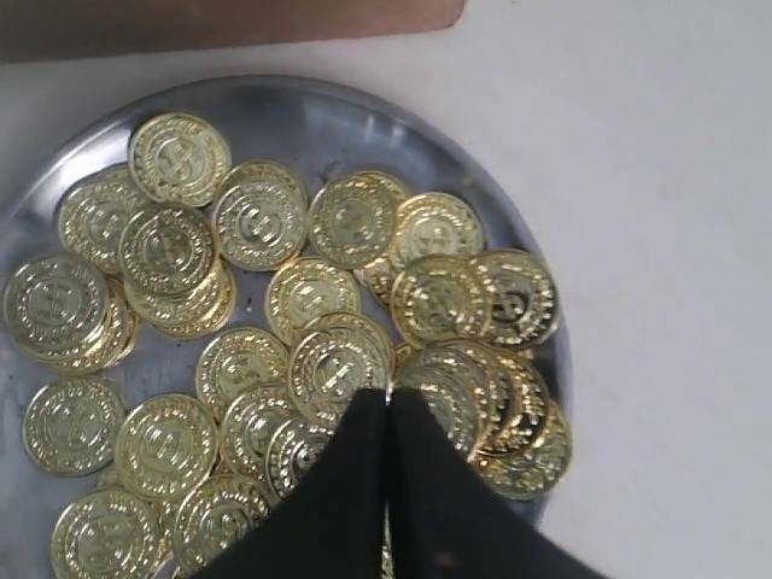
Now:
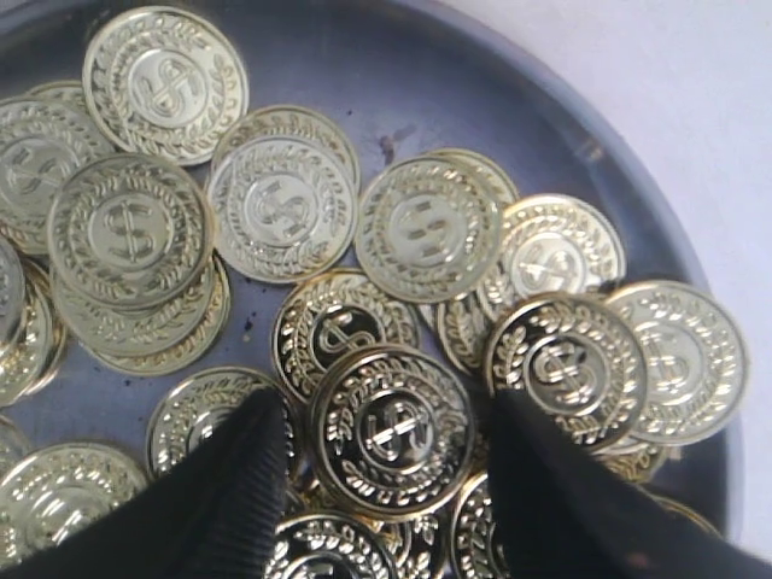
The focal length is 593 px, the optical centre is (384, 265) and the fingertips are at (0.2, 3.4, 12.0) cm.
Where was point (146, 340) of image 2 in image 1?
[186, 316]
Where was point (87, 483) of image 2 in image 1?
[172, 417]
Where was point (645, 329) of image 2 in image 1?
[495, 277]
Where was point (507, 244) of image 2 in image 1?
[404, 226]
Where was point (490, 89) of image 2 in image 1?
[382, 131]
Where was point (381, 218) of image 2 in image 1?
[323, 220]
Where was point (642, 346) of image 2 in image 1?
[490, 286]
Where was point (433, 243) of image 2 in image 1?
[357, 230]
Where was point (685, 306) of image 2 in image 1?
[520, 259]
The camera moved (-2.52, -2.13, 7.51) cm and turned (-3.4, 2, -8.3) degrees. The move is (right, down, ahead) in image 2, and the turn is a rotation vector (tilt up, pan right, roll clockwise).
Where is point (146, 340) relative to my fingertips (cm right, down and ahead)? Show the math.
Same point in image 1: (186, 316)
Lens distortion: small
Corrected for the turn = (186, 316) rotated by (3.4, -2, 8.3) degrees = (160, 250)
Disparity in y = 250 - 340 = -90 px
Pixels from centre = 250 - 265 = -15 px
Depth = (focal length * move down - pixels from centre * move ahead) / disparity = (593 * (-2.13) - (-15) * 7.51) / (-90) = (-1263.09 - (-112.65)) / (-90) = -1150.44 / (-90) = 12.8 cm
Right of the camera = (x - centre x) * depth / focal length = (146 - 384) * 12.8 / 593 = -5.1 cm
Down from the camera = (y - centre y) * depth / focal length = (340 - 265) * 12.8 / 593 = 1.6 cm
Offset = (right, down, depth) - fingertips = (-5.1, 1.6, 12.8) - (0.2, 3.4, 12.0) = (-5.3, -1.8, 0.8) cm
Between the fingers? no
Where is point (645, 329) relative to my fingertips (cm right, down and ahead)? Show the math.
Same point in image 1: (495, 277)
Lens distortion: small
Corrected for the turn = (495, 277) rotated by (3.4, -2, 8.3) degrees = (473, 256)
Disparity in x = 473 - 645 = -172 px
Pixels from centre = 473 - 384 = 89 px
Depth = (focal length * move right - pixels from centre * move ahead) / disparity = (593 * (-2.52) - 89 * 7.51) / (-172) = (-1494.36 - 668.39) / (-172) = -2162.75 / (-172) = 12.6 cm
Right of the camera = (x - centre x) * depth / focal length = (645 - 384) * 12.6 / 593 = 5.5 cm
Down from the camera = (y - centre y) * depth / focal length = (329 - 265) * 12.6 / 593 = 1.4 cm
Offset = (right, down, depth) - fingertips = (5.5, 1.4, 12.6) - (0.2, 3.4, 12.0) = (5.3, -2.0, 0.6) cm
Between the fingers? no
